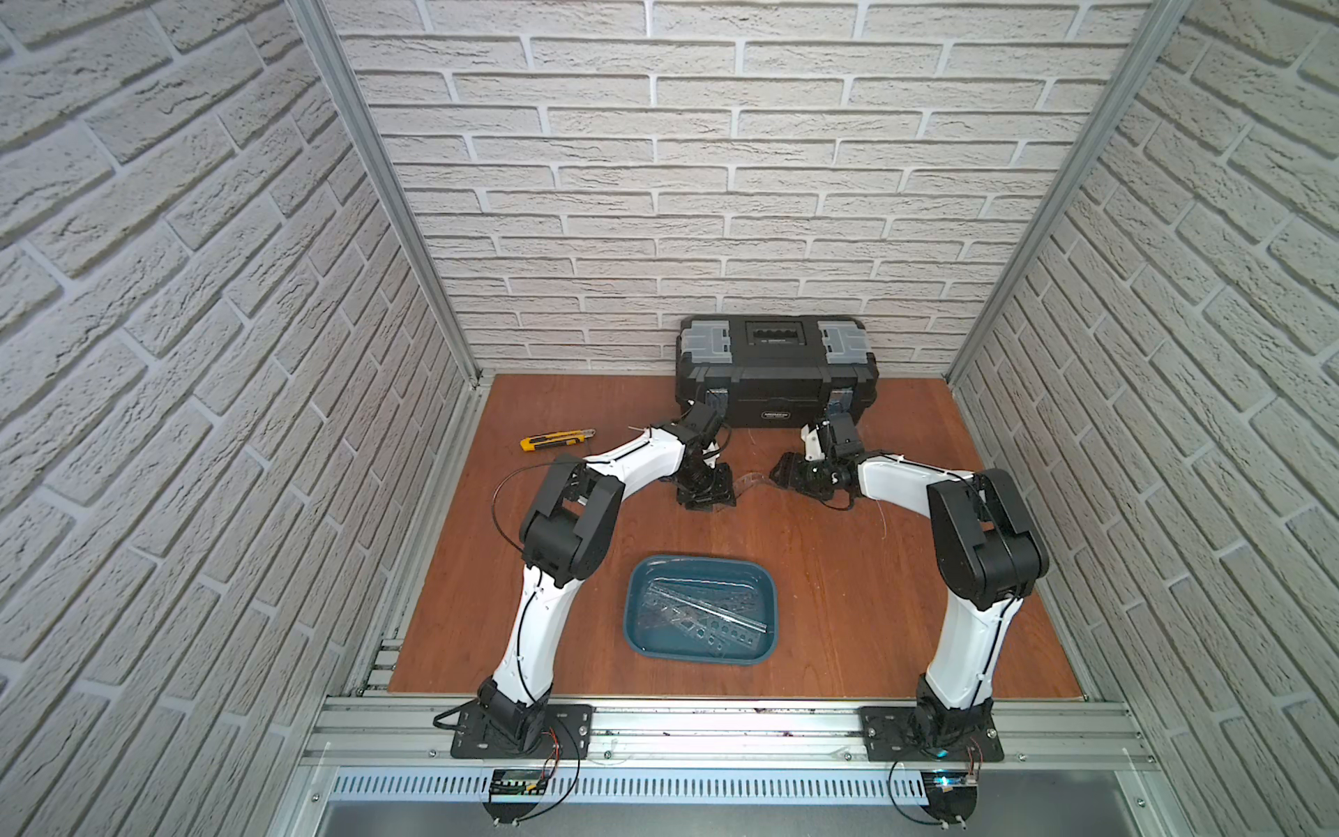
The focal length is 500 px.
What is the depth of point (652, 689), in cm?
79.8
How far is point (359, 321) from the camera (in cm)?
84.0
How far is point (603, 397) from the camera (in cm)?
118.6
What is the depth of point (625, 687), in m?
0.802
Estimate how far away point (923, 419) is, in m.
1.162
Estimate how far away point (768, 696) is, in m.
0.791
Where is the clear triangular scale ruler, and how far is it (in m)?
(712, 626), 0.854 m
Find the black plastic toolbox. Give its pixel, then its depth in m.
(809, 372), 1.007 m
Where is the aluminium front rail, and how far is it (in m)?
(628, 736), 0.769 m
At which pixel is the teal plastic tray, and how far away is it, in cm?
(678, 607), 87.3 cm
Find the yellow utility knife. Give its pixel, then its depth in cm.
(547, 438), 109.8 cm
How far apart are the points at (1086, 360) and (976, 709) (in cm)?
60.3
